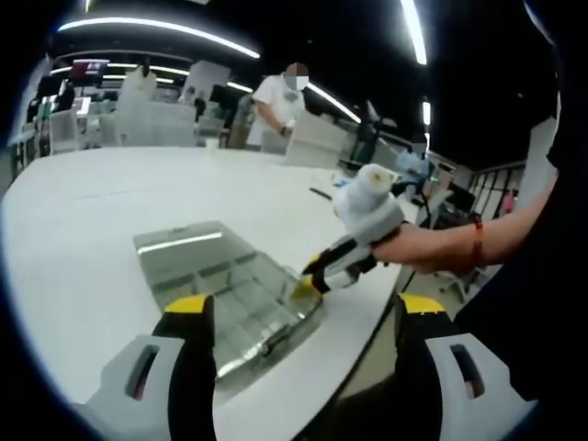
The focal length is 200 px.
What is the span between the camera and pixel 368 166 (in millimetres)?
194

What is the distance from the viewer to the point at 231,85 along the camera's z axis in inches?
146.60

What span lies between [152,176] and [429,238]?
2.252ft

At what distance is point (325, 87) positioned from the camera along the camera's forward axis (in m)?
4.132

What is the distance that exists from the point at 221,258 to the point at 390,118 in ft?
18.755

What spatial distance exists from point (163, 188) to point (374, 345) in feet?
4.718

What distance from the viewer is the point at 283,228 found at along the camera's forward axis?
45.3 centimetres

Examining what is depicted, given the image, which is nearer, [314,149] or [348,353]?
[348,353]

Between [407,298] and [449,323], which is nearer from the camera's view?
[449,323]

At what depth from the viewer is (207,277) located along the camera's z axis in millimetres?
209

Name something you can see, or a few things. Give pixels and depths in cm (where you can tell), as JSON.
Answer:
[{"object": "white shirt", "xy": [280, 107], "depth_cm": 146.5}, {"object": "red bracelet", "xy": [477, 241]}, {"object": "fixture", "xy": [230, 285], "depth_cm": 24.4}]

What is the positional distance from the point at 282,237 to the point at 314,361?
0.892 feet

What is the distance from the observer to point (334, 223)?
0.569 m

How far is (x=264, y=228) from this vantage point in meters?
0.426

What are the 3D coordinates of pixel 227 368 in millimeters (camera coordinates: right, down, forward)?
(-71, 147, 131)

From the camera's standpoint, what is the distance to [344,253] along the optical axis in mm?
275

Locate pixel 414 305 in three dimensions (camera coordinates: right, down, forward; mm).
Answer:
(64, 52, 88)

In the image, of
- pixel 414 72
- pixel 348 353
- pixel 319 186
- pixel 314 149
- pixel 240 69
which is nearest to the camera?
pixel 348 353
